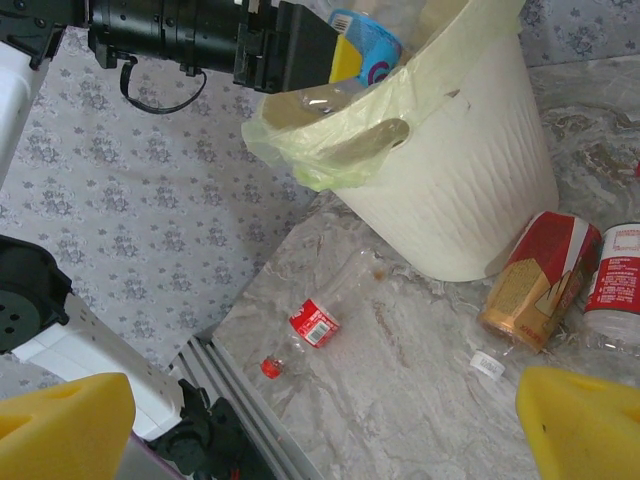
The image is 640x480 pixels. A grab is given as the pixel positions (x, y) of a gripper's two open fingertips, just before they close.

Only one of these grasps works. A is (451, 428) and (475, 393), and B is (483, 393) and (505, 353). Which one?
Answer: B

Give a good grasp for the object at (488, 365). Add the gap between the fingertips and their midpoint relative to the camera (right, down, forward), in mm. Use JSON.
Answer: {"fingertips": [[483, 388], [503, 357]], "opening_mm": 38, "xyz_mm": [177, 136, 399]}

